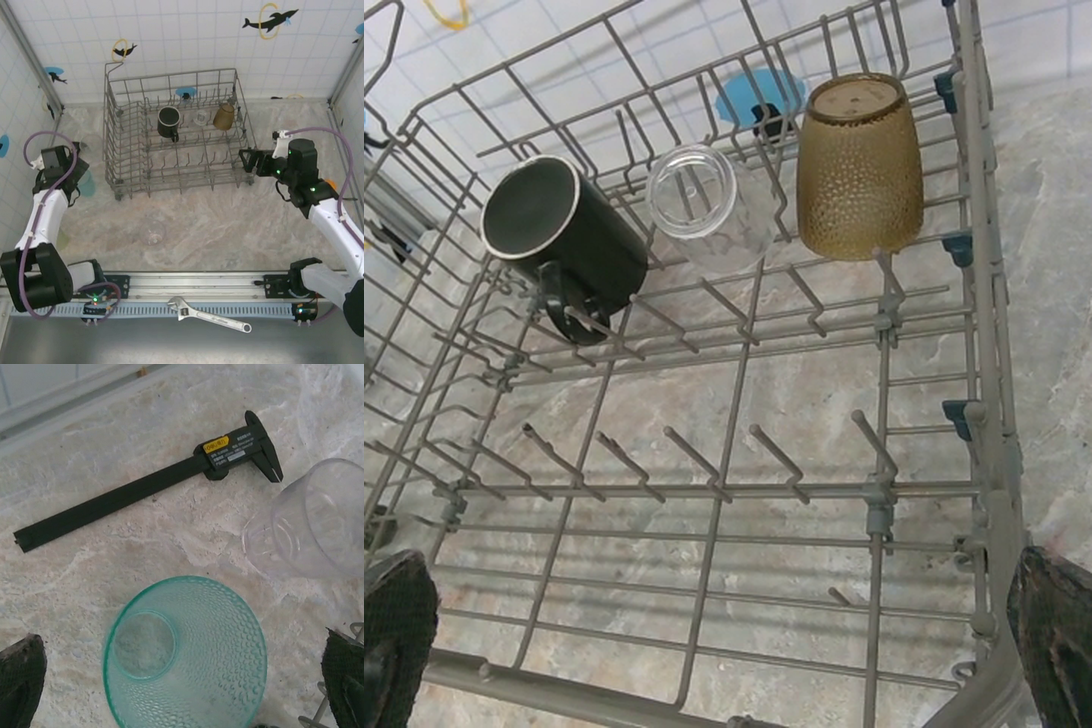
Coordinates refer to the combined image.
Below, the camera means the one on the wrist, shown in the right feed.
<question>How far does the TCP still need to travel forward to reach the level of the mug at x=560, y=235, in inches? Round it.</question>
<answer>12 in or so.</answer>
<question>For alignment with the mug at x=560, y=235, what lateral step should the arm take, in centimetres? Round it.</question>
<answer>10 cm to the left.</answer>
